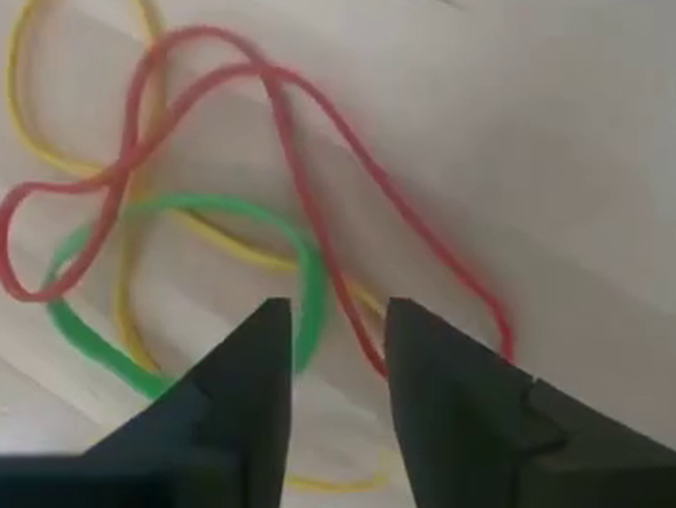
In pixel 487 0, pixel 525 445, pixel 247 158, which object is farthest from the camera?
pixel 247 158

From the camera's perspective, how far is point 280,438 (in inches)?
3.23

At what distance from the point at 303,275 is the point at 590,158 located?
0.055 meters

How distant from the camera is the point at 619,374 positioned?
0.111m

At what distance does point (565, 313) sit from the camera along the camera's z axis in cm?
11.1

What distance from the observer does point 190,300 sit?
0.441 ft

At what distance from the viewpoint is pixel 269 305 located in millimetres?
100

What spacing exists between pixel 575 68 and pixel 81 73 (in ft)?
0.318

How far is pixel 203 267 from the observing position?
5.17 inches

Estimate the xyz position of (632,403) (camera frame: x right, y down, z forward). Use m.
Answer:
(0.050, 0.025, 0.112)

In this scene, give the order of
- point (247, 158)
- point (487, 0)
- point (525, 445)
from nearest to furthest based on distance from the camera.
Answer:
point (525, 445) → point (487, 0) → point (247, 158)

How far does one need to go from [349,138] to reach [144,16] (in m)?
0.049

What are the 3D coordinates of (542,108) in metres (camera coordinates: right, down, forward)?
(0.033, -0.024, 0.103)

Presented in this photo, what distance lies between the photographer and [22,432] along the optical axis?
0.163 m

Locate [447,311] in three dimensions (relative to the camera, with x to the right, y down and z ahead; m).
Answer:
(0.020, 0.010, 0.117)

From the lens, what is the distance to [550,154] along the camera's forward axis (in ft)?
0.344

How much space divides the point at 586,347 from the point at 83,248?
0.107 metres

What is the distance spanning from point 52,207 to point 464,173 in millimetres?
93

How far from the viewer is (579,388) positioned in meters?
0.114

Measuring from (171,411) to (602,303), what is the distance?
0.250 ft

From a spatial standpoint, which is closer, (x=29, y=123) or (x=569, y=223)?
(x=569, y=223)

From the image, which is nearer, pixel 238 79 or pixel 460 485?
pixel 460 485

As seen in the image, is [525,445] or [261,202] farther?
[261,202]
